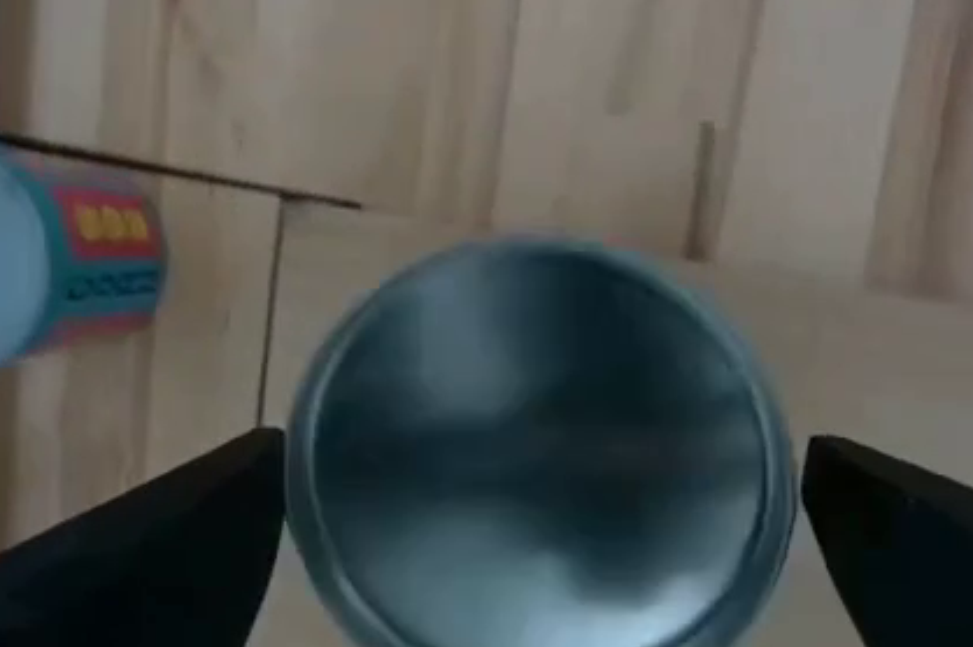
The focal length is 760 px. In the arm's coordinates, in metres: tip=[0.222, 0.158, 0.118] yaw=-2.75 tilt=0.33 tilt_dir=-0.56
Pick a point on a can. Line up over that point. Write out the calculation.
Can: pixel (538, 475)
Spot straight below the gripper: (566, 474)
Offset right in the picture ≈ -0.002 m
Offset up in the picture ≈ 0.003 m
Picture right, in the arm's axes = (cos(yaw), sin(yaw)) = (cos(-2.75), sin(-2.75)) = (-0.924, -0.382)
Picture up, in the arm's axes = (-sin(yaw), cos(yaw)) = (0.382, -0.924)
Move = offset right × picture right + offset up × picture up = -0.002 × (-0.924, -0.382) + 0.003 × (0.382, -0.924) = (0.003, -0.002) m
Goal = tip + move = (0.222, 0.158) + (0.003, -0.002) = (0.225, 0.156) m
Distance to move = √(0.003² + (-0.002)²) = 0.004 m
Lined up before moving (within 0.02 m)? 0.004 < 0.02, so yes
